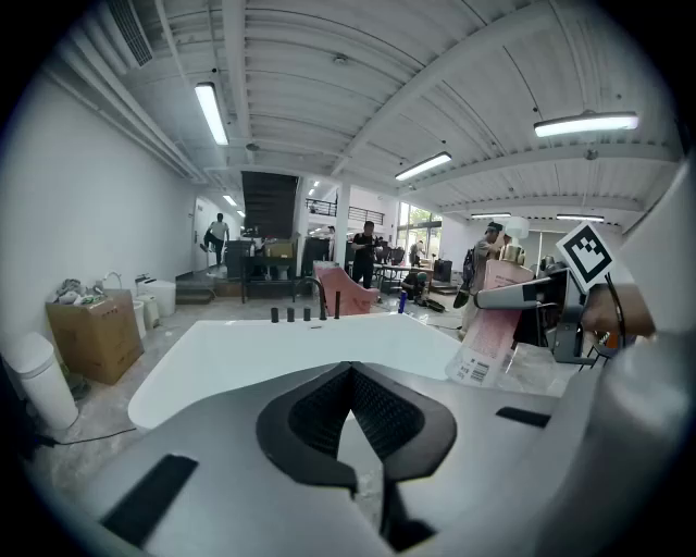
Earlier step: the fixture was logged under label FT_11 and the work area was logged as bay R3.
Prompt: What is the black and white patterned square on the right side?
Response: It is a fiducial marker, a printed tag that cameras can recognise.

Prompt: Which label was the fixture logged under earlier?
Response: The fixture was logged under label FT_11.

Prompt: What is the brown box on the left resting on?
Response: Floor

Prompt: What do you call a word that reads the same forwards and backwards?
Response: A word that reads the same both ways is called a palindrome.

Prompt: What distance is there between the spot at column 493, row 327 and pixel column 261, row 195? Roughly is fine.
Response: 489 cm

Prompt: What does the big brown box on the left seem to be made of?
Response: Corrugated cardboard

